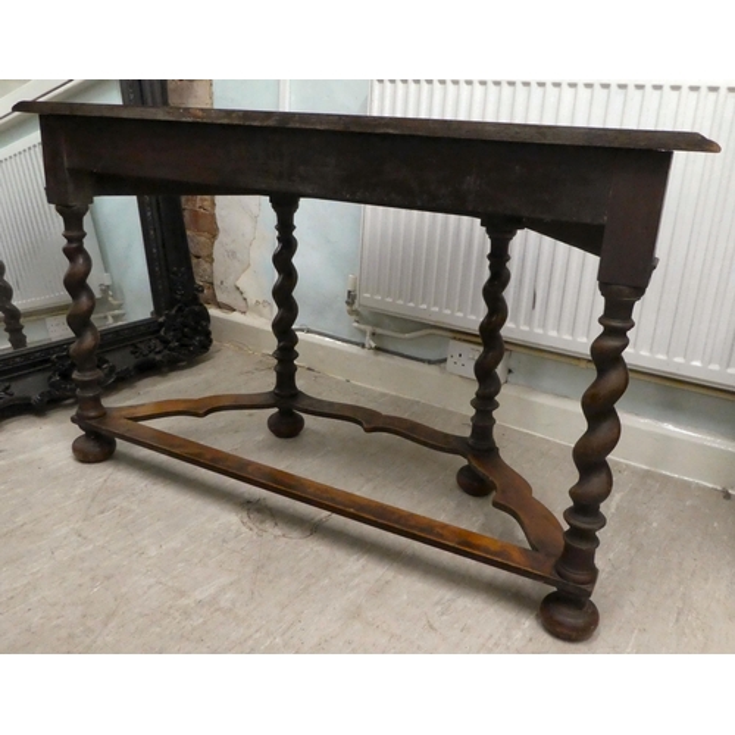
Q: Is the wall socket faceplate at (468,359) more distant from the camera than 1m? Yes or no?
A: yes
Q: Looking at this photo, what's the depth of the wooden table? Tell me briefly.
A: Seen from the camera, the wooden table lies at a depth of 1.46m.
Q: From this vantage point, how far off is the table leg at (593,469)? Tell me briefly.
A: The range from the camera to the table leg at (593,469) is 1.51m.
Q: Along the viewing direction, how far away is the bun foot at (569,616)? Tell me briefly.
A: From where the picture was taken, the bun foot at (569,616) is about 1.57m away.
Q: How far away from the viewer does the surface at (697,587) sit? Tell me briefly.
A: Along the camera's viewing axis, the surface at (697,587) is 1.71m out.
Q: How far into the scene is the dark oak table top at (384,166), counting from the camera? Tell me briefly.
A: From the lens, the dark oak table top at (384,166) is about 1.48m away.
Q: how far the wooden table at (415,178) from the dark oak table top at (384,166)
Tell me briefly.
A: The wooden table at (415,178) and the dark oak table top at (384,166) are 0.05m apart.
